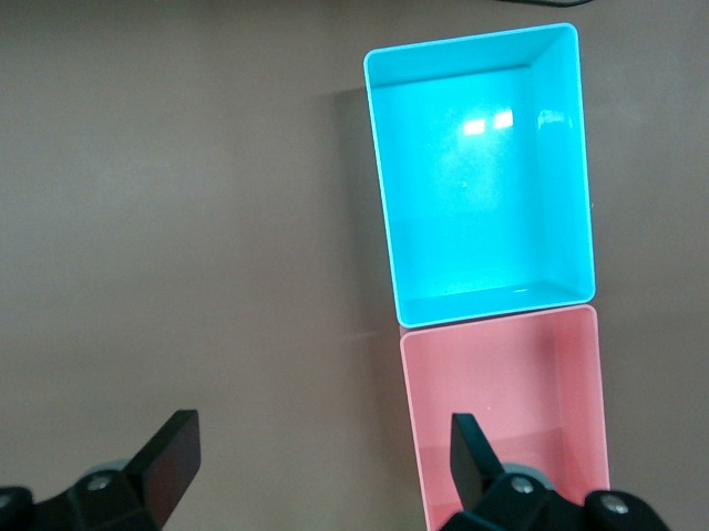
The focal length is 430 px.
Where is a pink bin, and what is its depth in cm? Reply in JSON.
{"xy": [523, 373], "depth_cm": 61.9}
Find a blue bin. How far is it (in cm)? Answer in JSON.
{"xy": [479, 115], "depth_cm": 57.4}
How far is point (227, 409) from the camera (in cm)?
62.4
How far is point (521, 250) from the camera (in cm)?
59.7
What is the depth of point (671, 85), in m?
0.570
